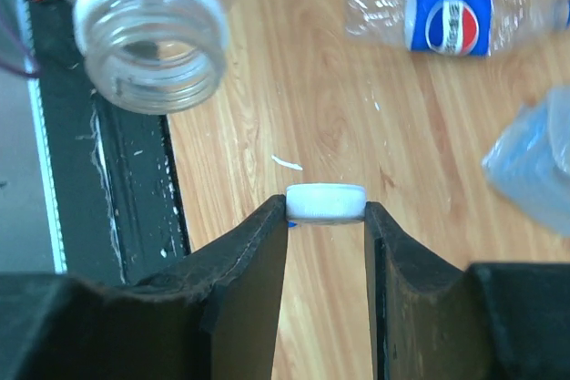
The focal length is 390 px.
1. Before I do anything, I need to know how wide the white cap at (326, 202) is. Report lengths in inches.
Something like 0.6 in.
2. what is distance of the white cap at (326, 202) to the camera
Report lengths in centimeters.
Roughly 13.9 cm.
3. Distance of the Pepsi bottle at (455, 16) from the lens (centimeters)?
It's roughly 36.2 cm from the lens.
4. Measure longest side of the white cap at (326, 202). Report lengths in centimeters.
2.9 cm, roughly.
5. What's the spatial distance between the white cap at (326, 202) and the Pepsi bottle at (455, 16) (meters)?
~0.289 m
